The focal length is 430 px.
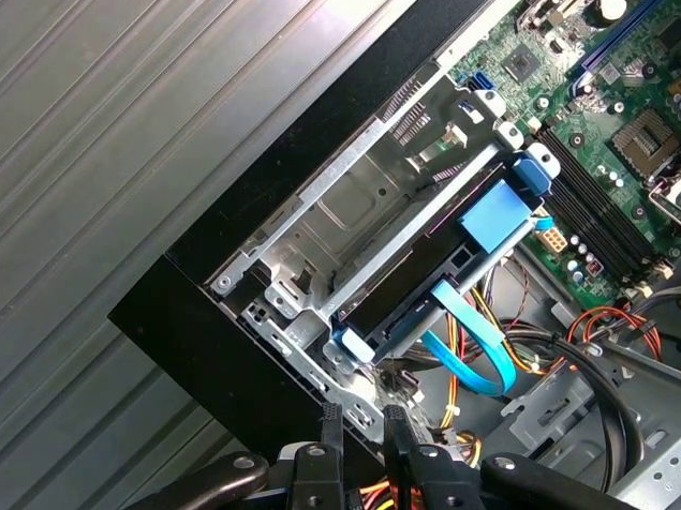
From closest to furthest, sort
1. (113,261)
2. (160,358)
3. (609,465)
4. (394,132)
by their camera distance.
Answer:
(160,358) < (609,465) < (394,132) < (113,261)

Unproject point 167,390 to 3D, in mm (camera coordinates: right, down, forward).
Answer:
(-143, 112, 347)

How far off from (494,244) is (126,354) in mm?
303

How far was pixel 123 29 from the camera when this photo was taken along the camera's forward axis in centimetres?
32.3

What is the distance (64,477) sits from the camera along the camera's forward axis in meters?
0.350

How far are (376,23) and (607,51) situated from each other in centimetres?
17.4

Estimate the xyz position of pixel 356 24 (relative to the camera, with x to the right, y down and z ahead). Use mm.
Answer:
(13, -180, 330)

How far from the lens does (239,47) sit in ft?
1.076

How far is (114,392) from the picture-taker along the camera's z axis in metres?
0.346

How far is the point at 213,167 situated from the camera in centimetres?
33.4

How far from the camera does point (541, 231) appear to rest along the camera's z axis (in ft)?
1.037

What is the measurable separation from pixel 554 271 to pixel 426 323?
0.189 meters

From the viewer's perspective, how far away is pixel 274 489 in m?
0.099

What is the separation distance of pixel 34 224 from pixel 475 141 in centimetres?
33.6

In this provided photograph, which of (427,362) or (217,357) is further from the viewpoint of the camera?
(427,362)

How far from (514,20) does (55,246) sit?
0.394 m

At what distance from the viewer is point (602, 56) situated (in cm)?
31.3

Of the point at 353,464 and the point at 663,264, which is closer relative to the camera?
the point at 353,464

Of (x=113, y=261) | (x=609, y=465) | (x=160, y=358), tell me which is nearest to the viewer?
(x=160, y=358)

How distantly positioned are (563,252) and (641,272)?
0.059m

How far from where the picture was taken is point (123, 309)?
165 mm

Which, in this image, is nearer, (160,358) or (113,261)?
(160,358)

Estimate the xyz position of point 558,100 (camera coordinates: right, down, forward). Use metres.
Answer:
(0.164, -0.116, 0.317)
